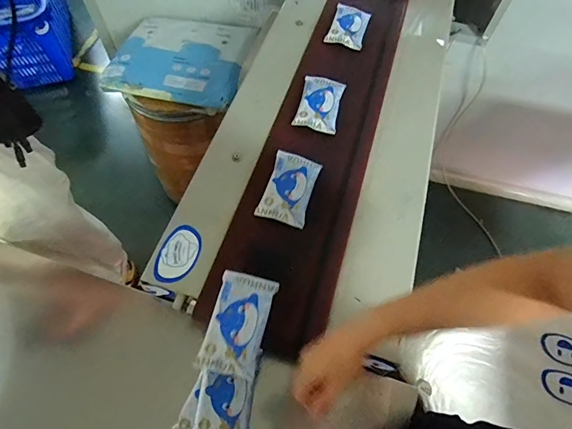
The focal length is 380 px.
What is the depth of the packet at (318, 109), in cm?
77.1
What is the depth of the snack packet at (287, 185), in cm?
67.0
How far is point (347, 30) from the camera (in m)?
0.897
